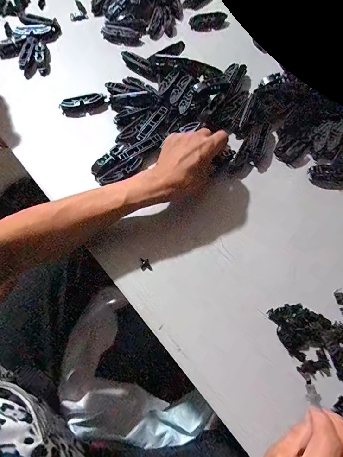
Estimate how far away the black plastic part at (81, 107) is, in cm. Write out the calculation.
Edges: (61, 110), (108, 100)
Actual span ≈ 8.4 cm
Span in pixels = √((108 - 61)² + (110 - 100)²) = 48 px
Focal length ≈ 270 px
Distance = focal length · actual span / span in pixels = 270 · 8.4 / 48 = 47.2 cm
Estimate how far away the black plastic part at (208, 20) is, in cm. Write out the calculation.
Edges: (188, 22), (227, 17)
Actual span ≈ 8.4 cm
Span in pixels = √((227 - 188)² + (22 - 17)²) = 39 px
Distance = focal length · actual span / span in pixels = 270 · 8.4 / 39 = 58.2 cm
